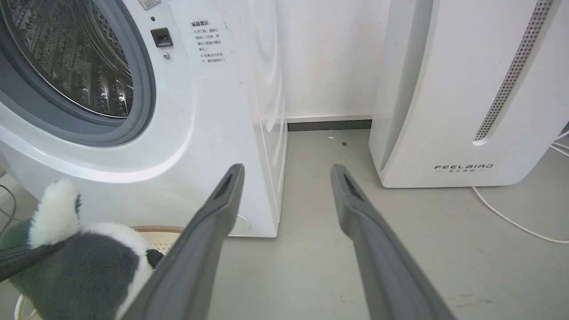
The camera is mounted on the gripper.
measured distance the white FEELBIRD appliance at (444,89) to point (286,159) (inches): 20.6
the white FEELBIRD appliance at (444,89) depth value (inches): 16.8
camera-nearest of point (491,103) and point (286,159): point (491,103)
point (264,108) vs point (381,152) closest: point (264,108)
point (96,159) camera distance (inches): 17.4
camera depth of point (345,99) (inches): 33.3
depth of point (461,262) (inches): 19.1
